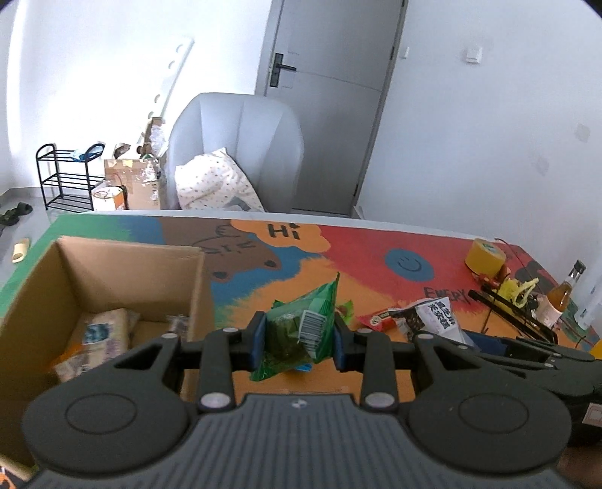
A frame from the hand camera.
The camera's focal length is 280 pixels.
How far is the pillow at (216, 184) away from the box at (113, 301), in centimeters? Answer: The pillow at (216, 184) and the box at (113, 301) are 68.1 centimetres apart.
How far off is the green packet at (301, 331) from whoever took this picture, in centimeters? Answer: The green packet at (301, 331) sits 12.4 centimetres from the camera.
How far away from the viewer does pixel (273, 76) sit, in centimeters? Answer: Pixel (273, 76) is at a depth of 149.6 centimetres.
